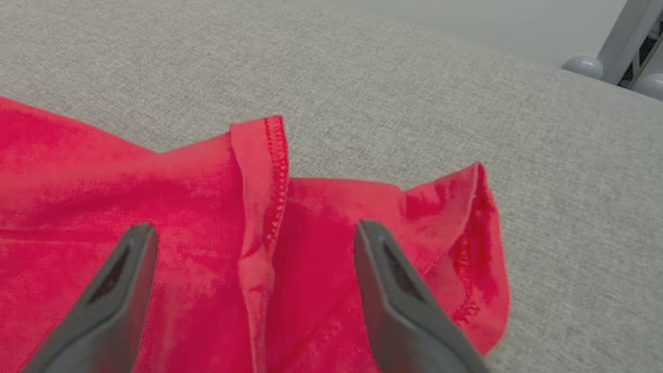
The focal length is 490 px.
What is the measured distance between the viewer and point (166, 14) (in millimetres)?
308

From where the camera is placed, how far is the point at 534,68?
0.32 meters

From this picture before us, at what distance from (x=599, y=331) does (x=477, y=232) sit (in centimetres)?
5.5

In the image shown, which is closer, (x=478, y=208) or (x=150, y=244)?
(x=150, y=244)

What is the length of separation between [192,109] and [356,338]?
0.494 feet

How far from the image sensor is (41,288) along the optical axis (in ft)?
0.40

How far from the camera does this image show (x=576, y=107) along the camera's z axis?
0.941ft

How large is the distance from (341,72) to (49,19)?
19.2 centimetres

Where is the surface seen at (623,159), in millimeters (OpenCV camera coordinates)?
(135, -13, 255)

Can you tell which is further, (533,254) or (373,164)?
(373,164)

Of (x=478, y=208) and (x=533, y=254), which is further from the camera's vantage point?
(x=533, y=254)

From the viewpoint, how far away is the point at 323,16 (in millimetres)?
341

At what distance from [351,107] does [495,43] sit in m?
0.40

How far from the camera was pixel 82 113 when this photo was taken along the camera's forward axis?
0.738 feet

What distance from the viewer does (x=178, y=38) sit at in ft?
0.93

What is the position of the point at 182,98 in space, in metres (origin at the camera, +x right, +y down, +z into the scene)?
(-0.076, -0.045, 0.242)

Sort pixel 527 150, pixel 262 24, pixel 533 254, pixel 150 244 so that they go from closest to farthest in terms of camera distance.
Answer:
pixel 150 244, pixel 533 254, pixel 527 150, pixel 262 24

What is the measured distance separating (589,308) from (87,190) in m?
0.17

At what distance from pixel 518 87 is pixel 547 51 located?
32.3 centimetres

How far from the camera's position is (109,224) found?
13.2cm

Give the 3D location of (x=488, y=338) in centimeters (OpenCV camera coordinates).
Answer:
(4.5, 4.5, 15.9)

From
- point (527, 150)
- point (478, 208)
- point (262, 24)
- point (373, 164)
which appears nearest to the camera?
point (478, 208)

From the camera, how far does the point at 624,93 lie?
31.2 cm
